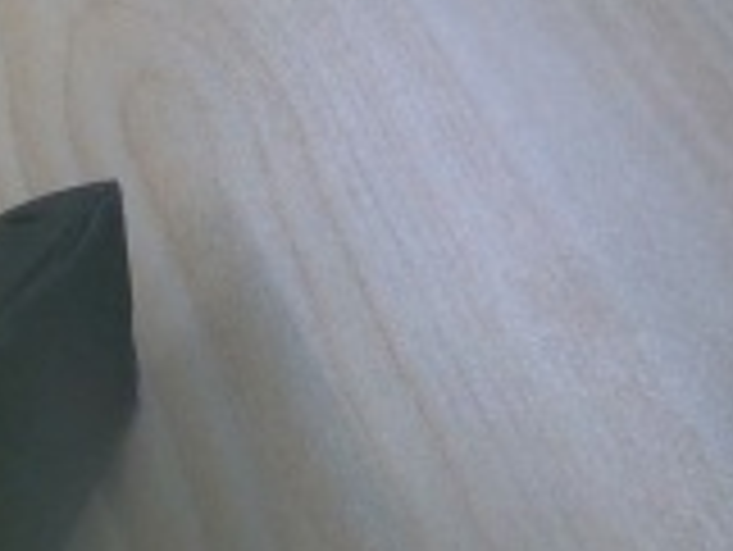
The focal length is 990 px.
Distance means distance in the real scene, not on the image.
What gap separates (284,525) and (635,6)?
75 mm

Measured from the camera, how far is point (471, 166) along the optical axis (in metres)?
0.11

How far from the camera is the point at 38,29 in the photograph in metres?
0.13

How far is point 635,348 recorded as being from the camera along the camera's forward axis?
0.341 ft

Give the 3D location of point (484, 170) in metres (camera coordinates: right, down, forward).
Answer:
(0.014, -0.012, 0.114)

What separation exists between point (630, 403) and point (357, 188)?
38 millimetres

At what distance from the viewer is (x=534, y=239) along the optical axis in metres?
0.11

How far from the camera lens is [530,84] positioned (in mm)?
118

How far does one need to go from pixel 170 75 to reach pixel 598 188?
54 mm

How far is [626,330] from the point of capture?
0.10 m

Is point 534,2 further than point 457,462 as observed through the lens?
Yes

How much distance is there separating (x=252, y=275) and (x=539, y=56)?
0.04 m

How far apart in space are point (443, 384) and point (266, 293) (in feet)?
0.07

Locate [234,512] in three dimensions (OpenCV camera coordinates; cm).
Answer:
(-1.3, 2.3, 10.0)

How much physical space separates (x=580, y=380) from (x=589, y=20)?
0.153 ft

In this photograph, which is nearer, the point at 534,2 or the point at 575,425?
the point at 575,425

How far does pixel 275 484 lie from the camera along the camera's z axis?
0.10 meters

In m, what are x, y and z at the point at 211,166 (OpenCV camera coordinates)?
(-0.018, -0.013, 0.116)

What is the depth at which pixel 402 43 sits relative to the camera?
0.398ft

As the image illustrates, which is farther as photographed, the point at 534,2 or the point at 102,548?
the point at 534,2

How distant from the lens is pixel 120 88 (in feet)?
0.40
